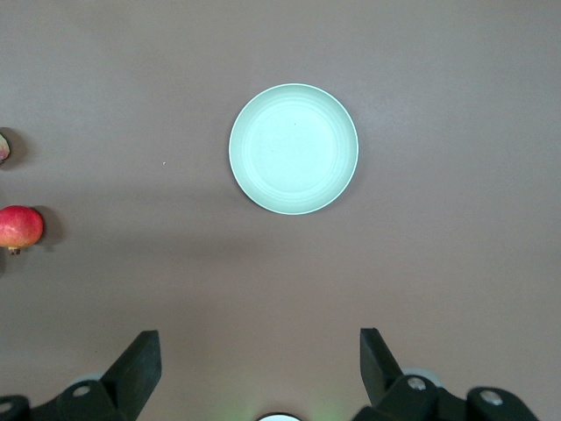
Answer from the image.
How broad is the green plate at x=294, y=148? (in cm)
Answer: about 22.9 cm
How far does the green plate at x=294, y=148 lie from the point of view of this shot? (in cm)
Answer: about 60.5 cm
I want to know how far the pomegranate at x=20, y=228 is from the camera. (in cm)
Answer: about 58.8 cm
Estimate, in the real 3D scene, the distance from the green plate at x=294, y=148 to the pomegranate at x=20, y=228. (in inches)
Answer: about 19.7 in
